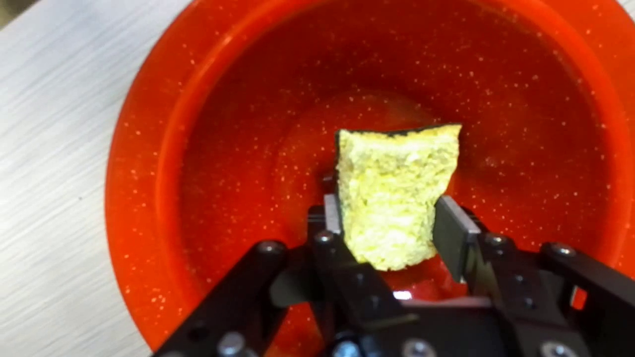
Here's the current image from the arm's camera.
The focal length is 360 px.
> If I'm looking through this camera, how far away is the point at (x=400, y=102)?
About 170 mm.
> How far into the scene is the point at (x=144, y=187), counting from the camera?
About 151 mm.
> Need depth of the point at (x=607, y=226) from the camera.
About 144 mm.
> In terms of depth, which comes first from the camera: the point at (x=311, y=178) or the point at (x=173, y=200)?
The point at (x=173, y=200).
